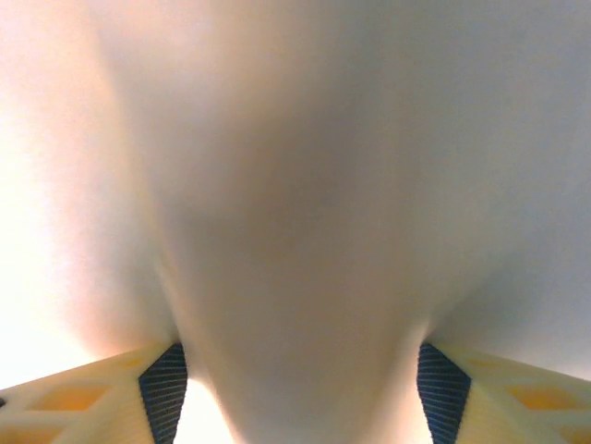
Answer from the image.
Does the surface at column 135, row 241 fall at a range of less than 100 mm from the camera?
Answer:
yes
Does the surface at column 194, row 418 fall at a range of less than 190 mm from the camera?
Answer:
yes
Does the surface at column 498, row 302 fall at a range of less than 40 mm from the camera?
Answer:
no
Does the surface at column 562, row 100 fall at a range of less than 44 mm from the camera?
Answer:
no
